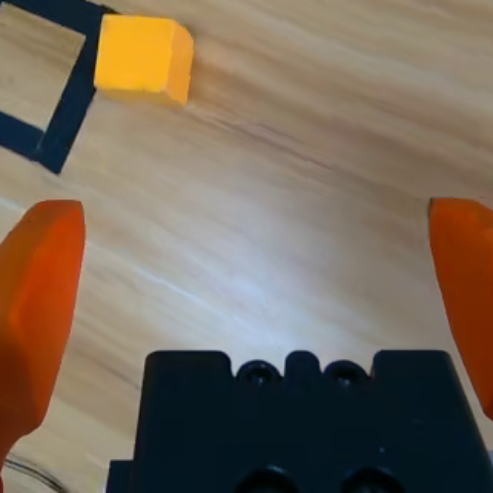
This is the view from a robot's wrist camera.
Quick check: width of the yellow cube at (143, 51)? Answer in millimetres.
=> 49 millimetres
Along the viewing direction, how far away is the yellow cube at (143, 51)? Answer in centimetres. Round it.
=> 31 centimetres
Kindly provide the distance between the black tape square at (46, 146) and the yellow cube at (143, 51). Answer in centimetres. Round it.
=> 10 centimetres
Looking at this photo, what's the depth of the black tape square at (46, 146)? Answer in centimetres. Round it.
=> 36 centimetres
